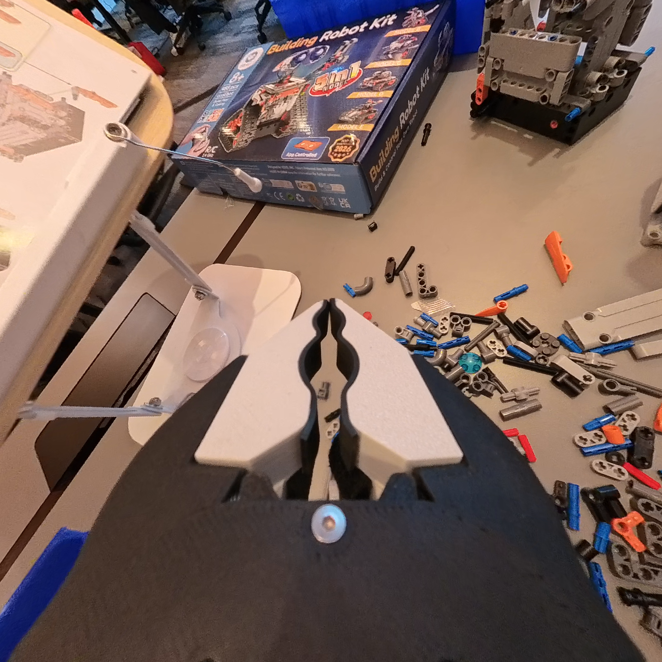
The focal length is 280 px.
The straight-line distance between the open instruction booklet located at (43, 125) and the spot at pixel (352, 474) is 293 millimeters.
The straight-line distance between the spot at pixel (427, 415) and the blue kit box located at (315, 107) is 349 millimeters.
The straight-line distance between the built model located at (559, 68) and the spot at pixel (475, 564) is 312 millimeters.
